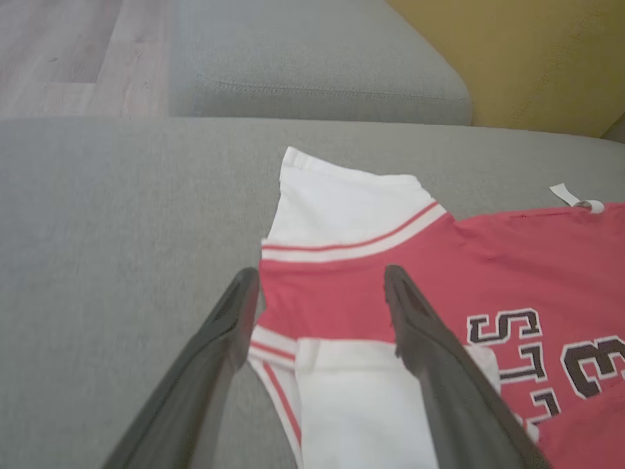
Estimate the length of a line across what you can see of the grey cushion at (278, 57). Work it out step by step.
Real size ≈ 53.3 cm
Edge pixels: (170, 54), (446, 63)
Apparent size = √((446 − 170)² + (63 − 54)²) = 276 px
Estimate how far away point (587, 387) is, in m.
0.223
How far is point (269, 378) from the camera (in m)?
0.187
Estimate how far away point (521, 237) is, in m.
0.292
